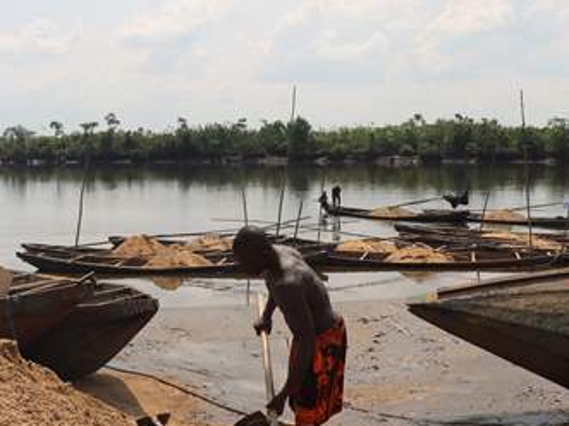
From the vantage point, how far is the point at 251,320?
38.3 feet

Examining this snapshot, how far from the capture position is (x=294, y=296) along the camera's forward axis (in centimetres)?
443

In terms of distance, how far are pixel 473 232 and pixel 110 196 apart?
27.4m

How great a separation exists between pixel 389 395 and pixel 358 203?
2859 cm

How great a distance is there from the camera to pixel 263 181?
53.2 m

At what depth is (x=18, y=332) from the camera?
7745 millimetres

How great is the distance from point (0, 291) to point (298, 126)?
59448mm

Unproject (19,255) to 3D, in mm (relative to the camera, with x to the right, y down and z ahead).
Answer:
(-5149, 830, 17730)

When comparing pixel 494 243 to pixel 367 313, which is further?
pixel 494 243

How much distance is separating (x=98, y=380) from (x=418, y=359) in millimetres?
3257

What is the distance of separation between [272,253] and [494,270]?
10878mm

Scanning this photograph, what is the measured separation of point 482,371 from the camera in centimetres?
872

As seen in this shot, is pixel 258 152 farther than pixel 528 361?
Yes

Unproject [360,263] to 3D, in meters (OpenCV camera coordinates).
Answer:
(1.36, 0.91, 15.77)

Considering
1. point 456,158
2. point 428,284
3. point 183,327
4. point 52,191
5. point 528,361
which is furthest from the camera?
point 456,158

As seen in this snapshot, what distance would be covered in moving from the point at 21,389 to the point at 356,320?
7802 millimetres

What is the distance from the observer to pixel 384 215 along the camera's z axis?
26.4 metres

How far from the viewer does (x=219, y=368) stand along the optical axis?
935 centimetres

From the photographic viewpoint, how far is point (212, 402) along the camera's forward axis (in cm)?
786

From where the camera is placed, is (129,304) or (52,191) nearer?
(129,304)

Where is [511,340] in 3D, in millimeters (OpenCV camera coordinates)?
(1762, 996, 6703)

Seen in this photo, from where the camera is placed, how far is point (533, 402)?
7663 mm

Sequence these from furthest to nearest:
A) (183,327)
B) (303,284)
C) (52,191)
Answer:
1. (52,191)
2. (183,327)
3. (303,284)
